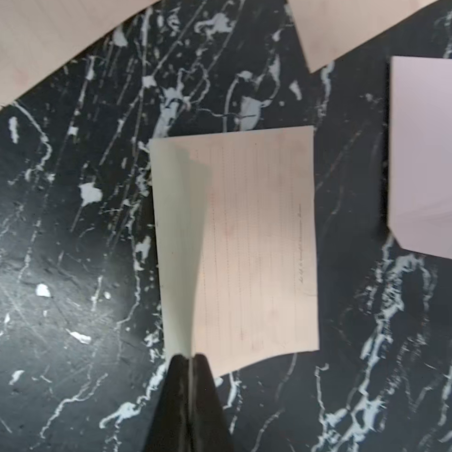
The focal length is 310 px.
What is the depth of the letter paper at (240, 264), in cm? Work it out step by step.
True span ≈ 14.0 cm
Endpoints: (230, 132), (248, 365)
Apparent span = sqrt((248 - 230)^2 + (365 - 132)^2) = 234 px
Depth = focal length * true span / apparent span = 310 * 14.0 / 234 = 18.5 cm
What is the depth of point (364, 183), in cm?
22.1
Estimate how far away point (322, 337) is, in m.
0.223
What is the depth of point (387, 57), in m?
0.215
